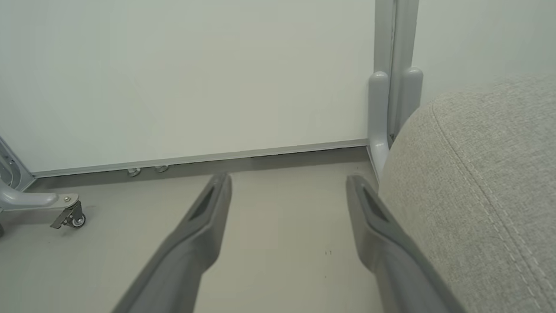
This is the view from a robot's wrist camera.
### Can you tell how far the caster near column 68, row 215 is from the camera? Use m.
0.676 m

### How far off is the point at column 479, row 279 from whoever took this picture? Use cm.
16.1 cm

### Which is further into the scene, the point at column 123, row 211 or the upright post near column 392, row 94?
The point at column 123, row 211

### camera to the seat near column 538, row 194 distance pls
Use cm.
16.3 cm

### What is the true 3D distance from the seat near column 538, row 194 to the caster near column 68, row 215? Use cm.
83.5 cm

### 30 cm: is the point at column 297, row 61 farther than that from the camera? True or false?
True

